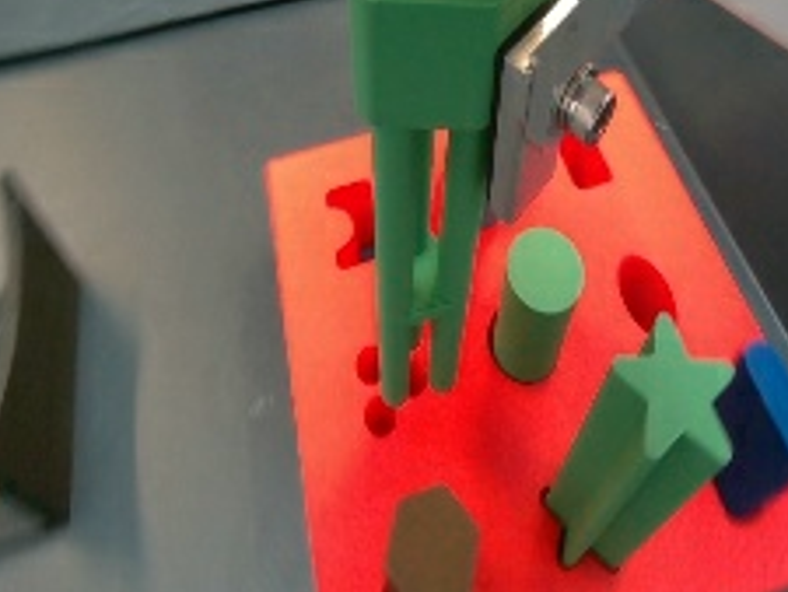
Sweeping your eyes across from the left edge, would the green round cylinder near <544, 274> be seen after or before the midpoint?
after
Is a right pan the correct fix for the green round cylinder near <544, 274> being off-centre?
yes
